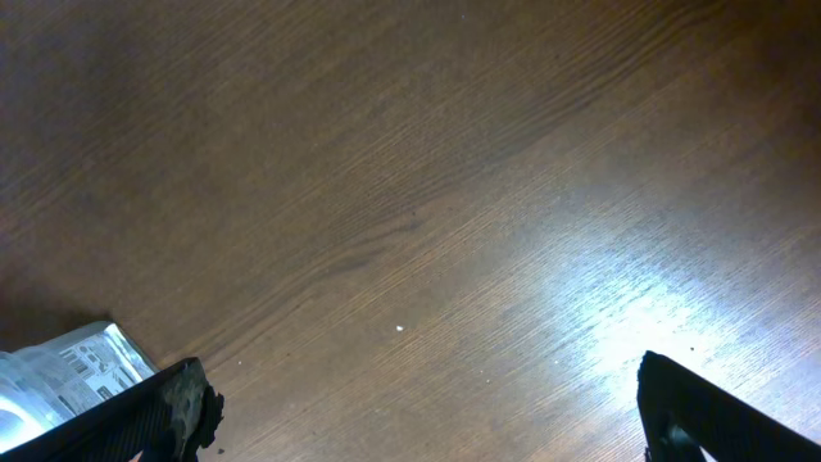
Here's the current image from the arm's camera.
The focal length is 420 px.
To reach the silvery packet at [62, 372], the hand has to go left.
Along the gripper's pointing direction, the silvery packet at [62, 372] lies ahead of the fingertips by 12 centimeters.
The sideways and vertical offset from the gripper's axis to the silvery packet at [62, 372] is 21 centimeters to the left and 12 centimeters down.
